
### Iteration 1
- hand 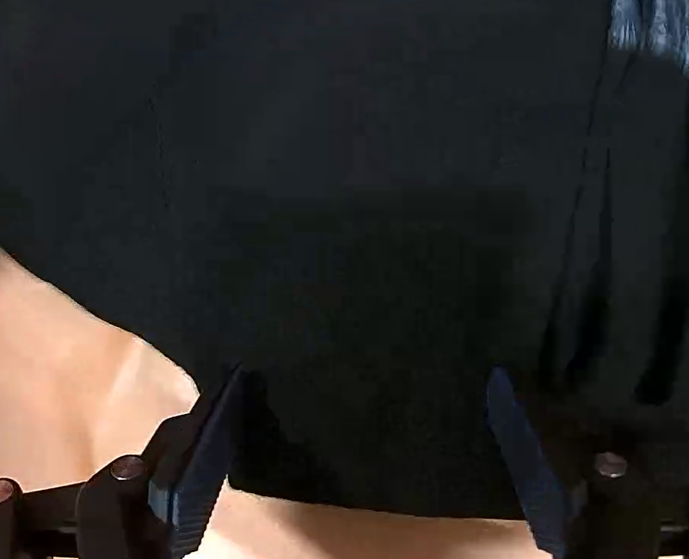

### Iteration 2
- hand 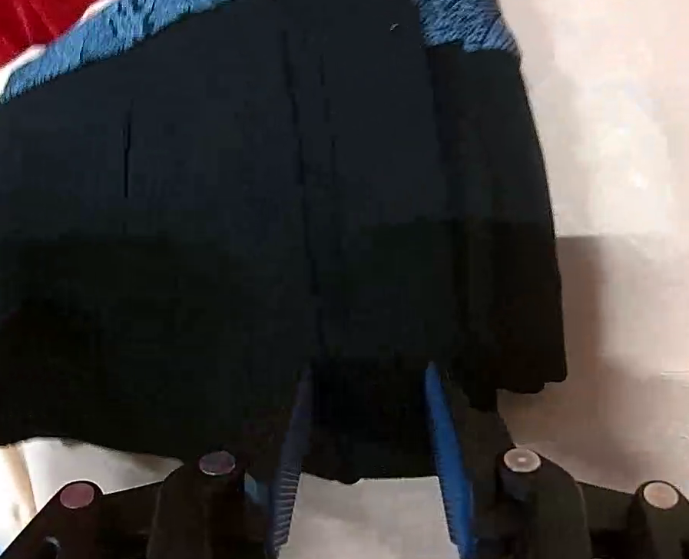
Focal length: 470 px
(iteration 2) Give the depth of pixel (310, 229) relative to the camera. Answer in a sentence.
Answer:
I'd say 5.2 inches.
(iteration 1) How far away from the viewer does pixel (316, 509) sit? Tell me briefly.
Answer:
Close to 5.7 inches.
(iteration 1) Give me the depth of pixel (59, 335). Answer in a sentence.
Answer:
It's 6.8 inches away.
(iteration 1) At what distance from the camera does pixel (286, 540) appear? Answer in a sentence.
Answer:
Pixel (286, 540) sits about 5.8 inches away.
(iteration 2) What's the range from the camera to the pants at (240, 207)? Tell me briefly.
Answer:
Estimated at 5.6 inches.
